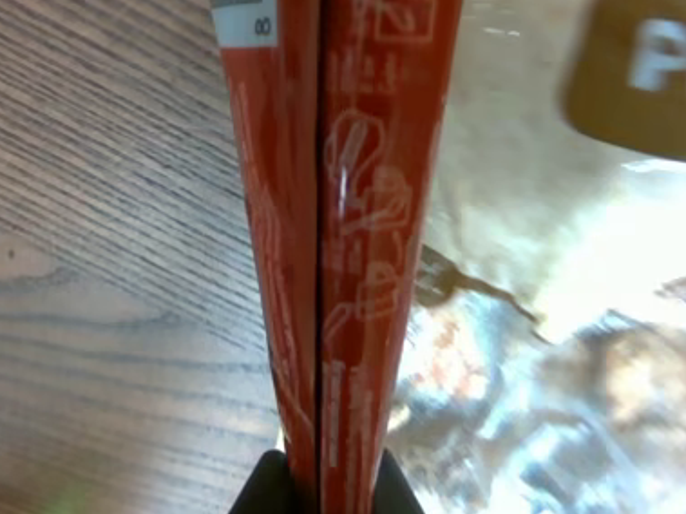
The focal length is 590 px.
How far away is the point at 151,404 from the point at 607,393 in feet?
0.445

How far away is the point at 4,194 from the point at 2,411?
8.5cm

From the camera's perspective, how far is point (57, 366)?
0.178 metres

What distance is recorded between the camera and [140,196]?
0.145m

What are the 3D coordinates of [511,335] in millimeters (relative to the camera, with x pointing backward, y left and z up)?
(-158, -45, -21)

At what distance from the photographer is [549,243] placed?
14.3cm

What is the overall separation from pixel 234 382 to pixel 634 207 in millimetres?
117

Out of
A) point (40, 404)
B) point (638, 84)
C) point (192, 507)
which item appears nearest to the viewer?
point (638, 84)

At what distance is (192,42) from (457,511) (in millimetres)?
164

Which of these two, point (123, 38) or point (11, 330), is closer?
point (123, 38)

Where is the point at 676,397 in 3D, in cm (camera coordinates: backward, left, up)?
(-16.4, -9.2, -3.9)

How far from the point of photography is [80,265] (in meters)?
0.158

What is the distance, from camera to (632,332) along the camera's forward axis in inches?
6.07

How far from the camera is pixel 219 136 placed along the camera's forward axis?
0.136 metres

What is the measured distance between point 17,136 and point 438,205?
0.338 ft

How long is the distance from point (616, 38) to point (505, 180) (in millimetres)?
35

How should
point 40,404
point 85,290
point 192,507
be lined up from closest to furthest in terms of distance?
point 85,290 → point 40,404 → point 192,507

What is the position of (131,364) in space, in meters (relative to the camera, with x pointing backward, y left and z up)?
(-0.175, 0.064, -0.033)

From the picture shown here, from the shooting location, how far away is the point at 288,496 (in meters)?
0.073

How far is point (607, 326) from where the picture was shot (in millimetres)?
154

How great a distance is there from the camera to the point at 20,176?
0.475 feet

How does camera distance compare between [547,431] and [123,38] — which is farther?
[547,431]

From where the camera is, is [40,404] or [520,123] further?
[40,404]
